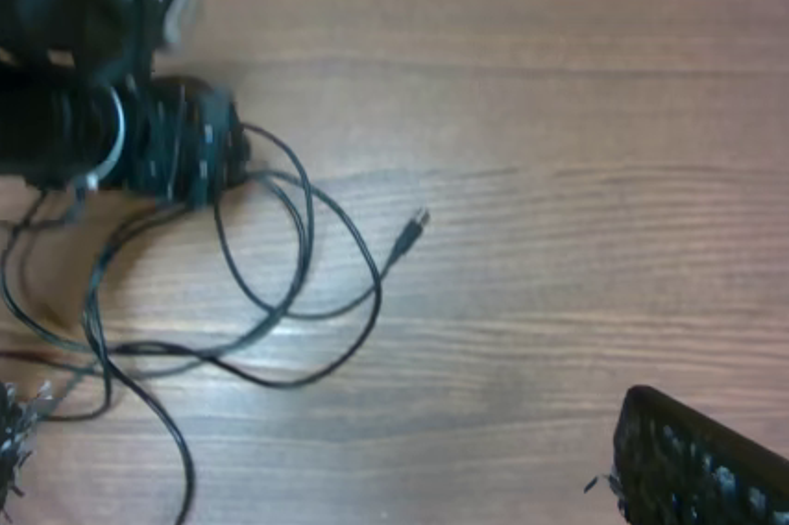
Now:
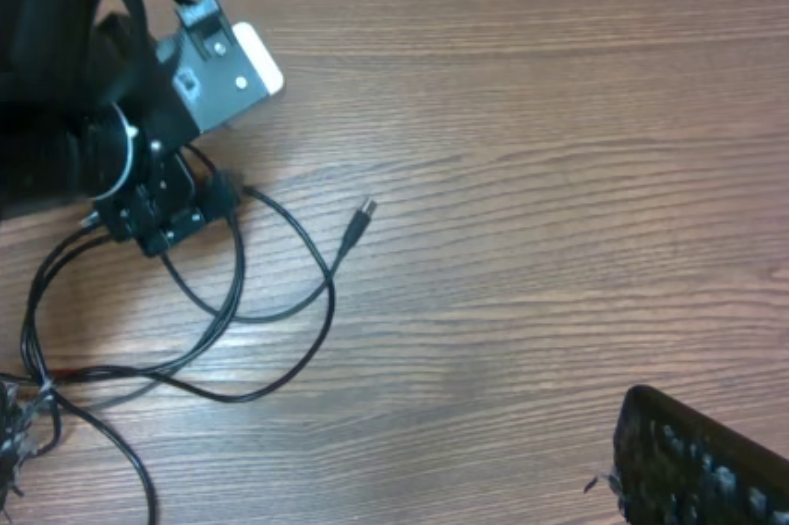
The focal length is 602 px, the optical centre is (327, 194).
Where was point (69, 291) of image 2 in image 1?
[127, 267]
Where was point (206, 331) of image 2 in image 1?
[254, 321]
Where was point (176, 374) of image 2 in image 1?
[222, 356]
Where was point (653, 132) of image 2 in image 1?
[716, 160]
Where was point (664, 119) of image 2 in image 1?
[729, 148]
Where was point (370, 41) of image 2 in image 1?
[435, 49]
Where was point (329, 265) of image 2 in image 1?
[379, 266]
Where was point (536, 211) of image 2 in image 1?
[589, 230]
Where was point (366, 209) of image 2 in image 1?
[421, 219]
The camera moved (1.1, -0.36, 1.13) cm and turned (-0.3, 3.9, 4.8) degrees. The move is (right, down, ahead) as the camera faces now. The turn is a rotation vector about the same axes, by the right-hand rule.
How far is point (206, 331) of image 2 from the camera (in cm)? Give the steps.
In image 1: (254, 321)
Lens distortion: small
Corrected for the turn = (254, 321) rotated by (0.3, -3.9, -4.8) degrees = (223, 326)
Shift in x = 223 - 206 = 17 px
Pixels from centre = 223 - 327 = -104 px
Depth = (focal length × move right - pixels from centre × move ahead) / shift = (602 × 1.1 - (-104) × 1.13) / 17 = (662.2 - (-117.52)) / 17 = 779.72 / 17 = 45.9 cm
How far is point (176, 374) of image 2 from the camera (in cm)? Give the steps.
In image 1: (222, 356)
Lens distortion: small
Corrected for the turn = (222, 356) rotated by (0.3, -3.9, -4.8) degrees = (194, 365)
Shift in x = 194 - 176 = 18 px
Pixels from centre = 194 - 327 = -133 px
Depth = (focal length × move right - pixels from centre × move ahead) / shift = (602 × 1.1 - (-133) × 1.13) / 18 = (662.2 - (-150.29)) / 18 = 812.49 / 18 = 45.1 cm
